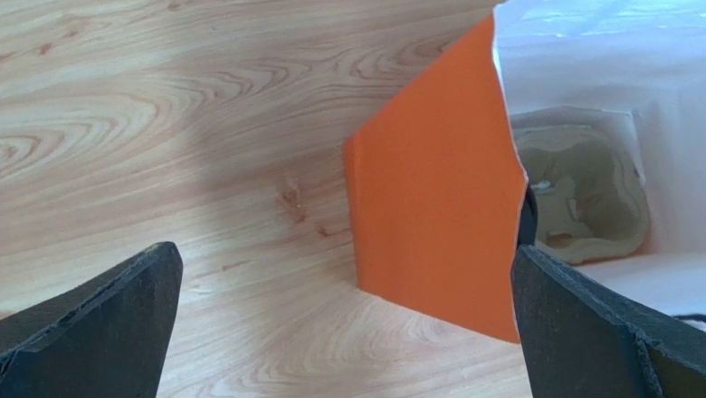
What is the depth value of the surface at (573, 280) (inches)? Around 4.6 inches
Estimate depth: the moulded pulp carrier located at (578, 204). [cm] Around 46.7 centimeters
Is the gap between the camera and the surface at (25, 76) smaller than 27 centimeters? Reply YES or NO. NO
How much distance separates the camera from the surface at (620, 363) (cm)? Around 9.1 centimeters
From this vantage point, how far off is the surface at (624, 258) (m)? Around 0.431 meters
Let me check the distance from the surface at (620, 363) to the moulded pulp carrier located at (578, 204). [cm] Around 40.0 centimeters
